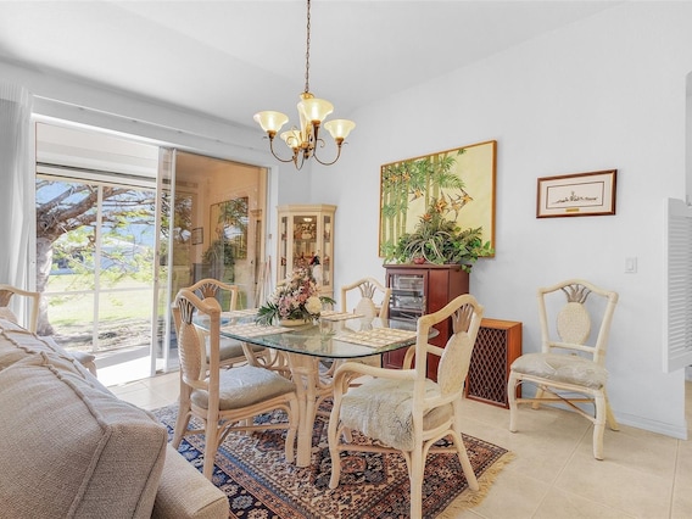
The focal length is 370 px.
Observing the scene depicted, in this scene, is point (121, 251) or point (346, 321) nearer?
point (346, 321)

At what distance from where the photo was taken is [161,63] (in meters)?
3.14

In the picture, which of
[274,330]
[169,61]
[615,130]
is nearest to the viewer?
[274,330]

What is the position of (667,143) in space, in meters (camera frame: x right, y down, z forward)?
(2.20, -0.80, 2.42)

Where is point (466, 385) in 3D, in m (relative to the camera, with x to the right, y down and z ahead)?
(1.03, 1.08, 3.09)

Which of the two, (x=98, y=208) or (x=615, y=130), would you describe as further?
(x=98, y=208)

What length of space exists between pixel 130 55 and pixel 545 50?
3354mm

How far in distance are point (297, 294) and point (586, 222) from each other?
89.3 inches

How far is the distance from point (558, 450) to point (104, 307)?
4.93 meters

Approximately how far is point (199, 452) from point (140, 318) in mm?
3309

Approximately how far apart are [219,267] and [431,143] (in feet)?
9.19

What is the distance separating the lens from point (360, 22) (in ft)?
9.05

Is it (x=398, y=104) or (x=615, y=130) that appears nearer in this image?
(x=615, y=130)

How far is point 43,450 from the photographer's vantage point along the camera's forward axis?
0.64 m

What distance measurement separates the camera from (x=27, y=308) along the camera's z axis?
10.2 ft

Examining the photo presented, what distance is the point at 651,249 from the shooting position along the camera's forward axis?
2.48 m

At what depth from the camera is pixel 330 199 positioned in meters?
4.77

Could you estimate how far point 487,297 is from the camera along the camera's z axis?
330cm

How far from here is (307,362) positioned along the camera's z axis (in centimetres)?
212

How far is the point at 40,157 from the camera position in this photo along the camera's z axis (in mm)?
4075

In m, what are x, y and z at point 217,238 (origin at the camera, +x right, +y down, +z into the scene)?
(-1.52, -0.25, 4.44)

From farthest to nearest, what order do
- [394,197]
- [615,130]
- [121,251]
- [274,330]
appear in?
[121,251], [394,197], [615,130], [274,330]

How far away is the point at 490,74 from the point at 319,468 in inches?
135
